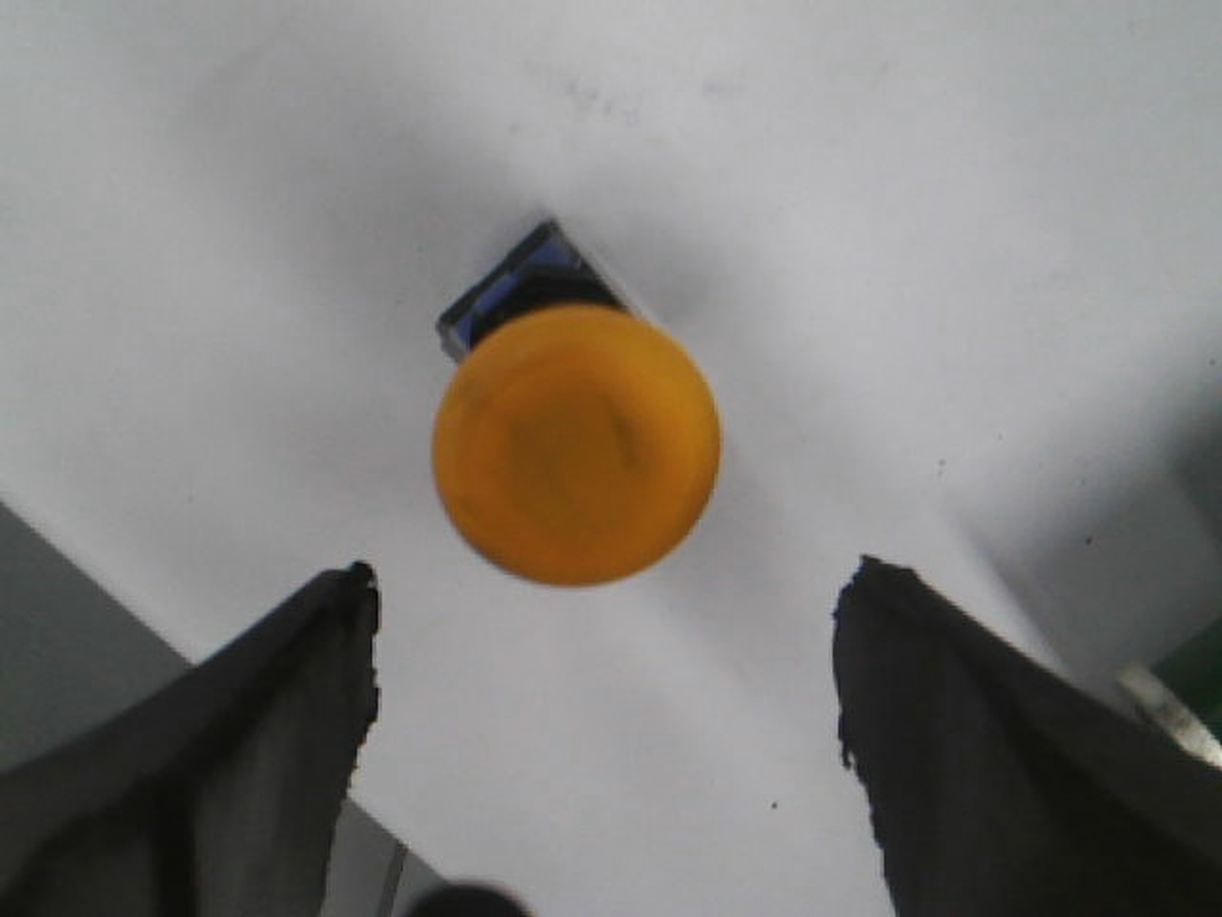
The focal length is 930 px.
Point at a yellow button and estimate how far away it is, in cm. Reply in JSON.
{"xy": [579, 430], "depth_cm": 12.0}
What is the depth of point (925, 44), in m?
0.181
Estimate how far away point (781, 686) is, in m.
0.223
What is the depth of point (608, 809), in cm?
23.0
